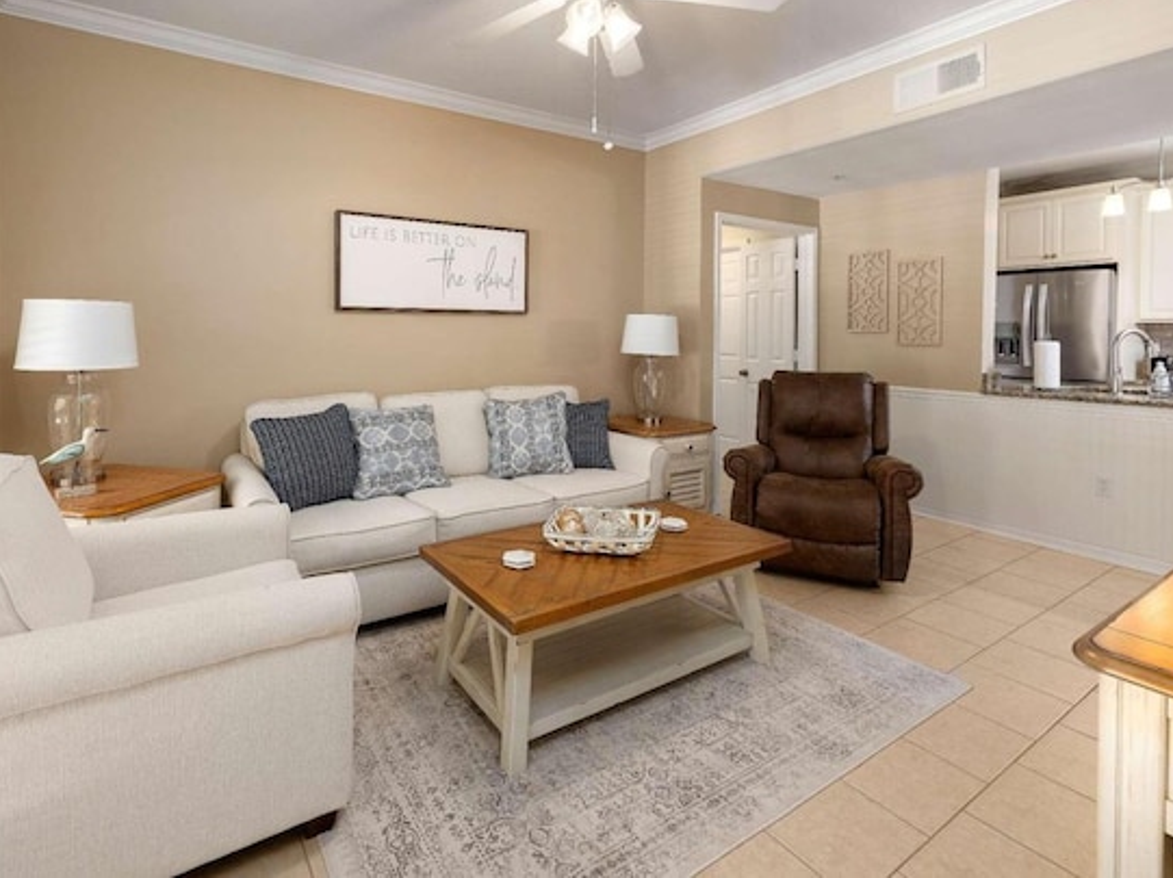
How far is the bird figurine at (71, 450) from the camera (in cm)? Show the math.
Endpoints: (39, 459), (104, 454)
Actual span ~ 22.9 cm
Span in the image = sqrt((104 - 39)**2 + (459 - 454)**2) = 65 px
Focal length ~ 660 px
Distance from the camera = focal length * actual span / span in the image = 660 * 22.9 / 65 = 232.5 cm
